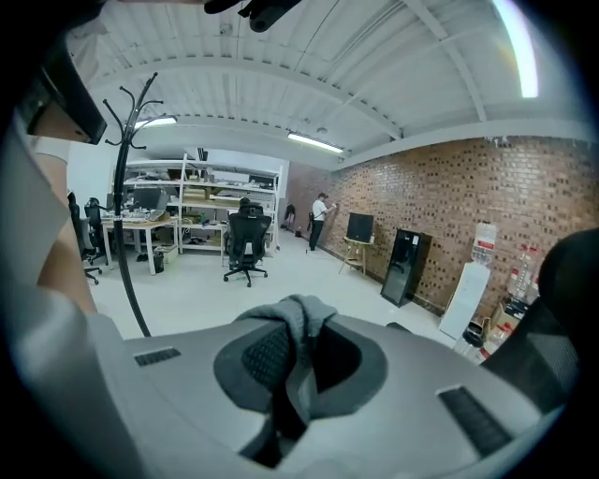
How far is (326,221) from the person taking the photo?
4.346 metres

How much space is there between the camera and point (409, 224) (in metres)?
1.942

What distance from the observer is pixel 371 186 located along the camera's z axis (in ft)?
8.876

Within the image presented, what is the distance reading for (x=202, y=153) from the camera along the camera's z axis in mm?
4437

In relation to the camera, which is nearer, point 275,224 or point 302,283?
point 302,283

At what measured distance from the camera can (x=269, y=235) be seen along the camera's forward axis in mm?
3155

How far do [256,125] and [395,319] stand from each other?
13.512 ft

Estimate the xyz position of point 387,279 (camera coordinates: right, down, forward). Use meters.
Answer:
(1.295, 0.631, 1.854)

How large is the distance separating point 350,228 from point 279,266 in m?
1.524

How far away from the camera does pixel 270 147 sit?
312.2 cm

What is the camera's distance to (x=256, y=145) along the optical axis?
3.013m

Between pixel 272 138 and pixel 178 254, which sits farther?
pixel 272 138

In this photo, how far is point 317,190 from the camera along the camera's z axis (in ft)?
16.096

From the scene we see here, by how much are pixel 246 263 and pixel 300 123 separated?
9.255ft

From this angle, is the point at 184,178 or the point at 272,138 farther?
the point at 272,138

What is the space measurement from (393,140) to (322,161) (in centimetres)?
195.7

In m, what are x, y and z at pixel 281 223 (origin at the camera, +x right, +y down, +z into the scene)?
(-0.922, -0.689, 7.047)
